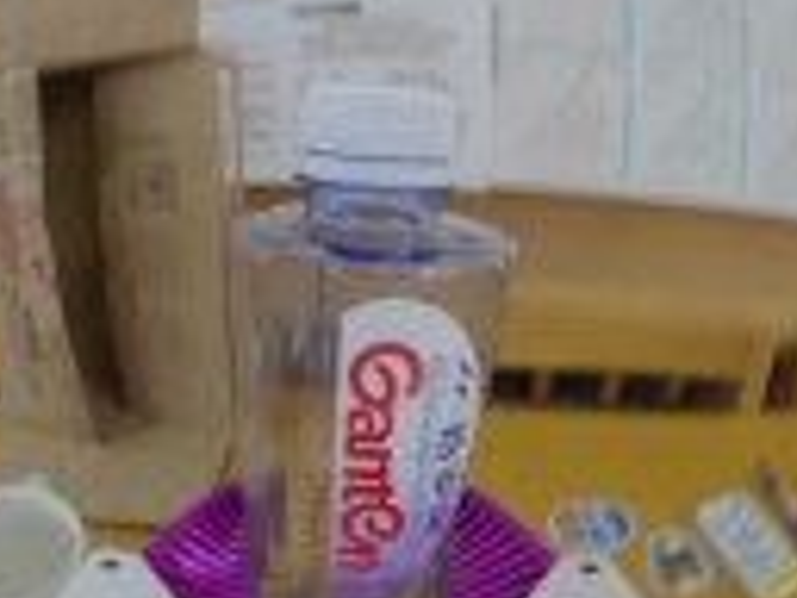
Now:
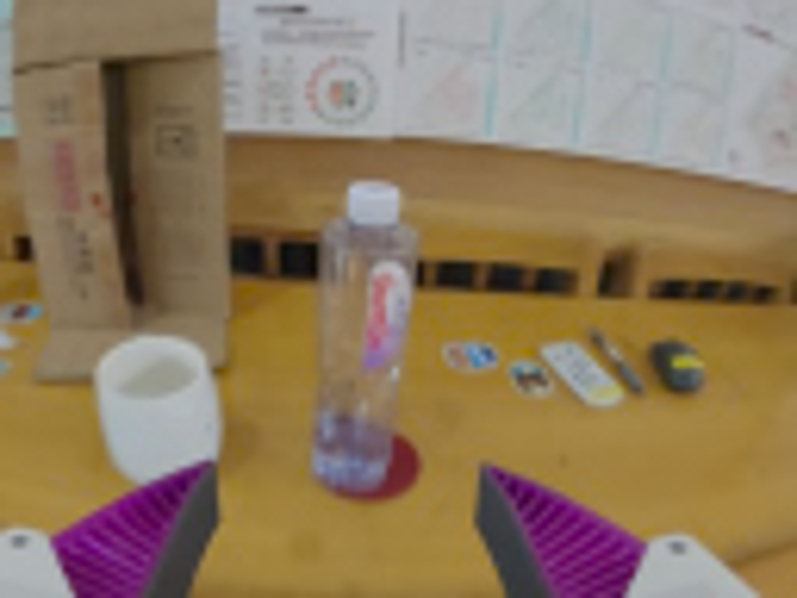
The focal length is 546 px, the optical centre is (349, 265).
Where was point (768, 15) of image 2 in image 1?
out of view
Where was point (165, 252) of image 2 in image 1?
[147, 343]
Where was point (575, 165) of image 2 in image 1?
[742, 226]
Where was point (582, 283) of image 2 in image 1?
[745, 395]
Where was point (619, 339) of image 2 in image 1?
[796, 481]
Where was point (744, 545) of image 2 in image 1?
out of view
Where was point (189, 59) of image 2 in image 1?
[161, 62]
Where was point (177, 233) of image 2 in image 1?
[160, 318]
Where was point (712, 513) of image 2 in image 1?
out of view
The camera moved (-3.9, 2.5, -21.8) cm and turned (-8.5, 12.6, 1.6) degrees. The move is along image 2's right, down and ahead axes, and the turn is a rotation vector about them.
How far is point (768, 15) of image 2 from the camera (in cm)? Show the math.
Same point in image 1: out of view, so can't triangulate
Depth ≈ 56.1 cm
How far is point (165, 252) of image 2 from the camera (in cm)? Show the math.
Same point in image 1: (147, 343)
Lens distortion: too large to triangulate
Depth ≈ 58.6 cm
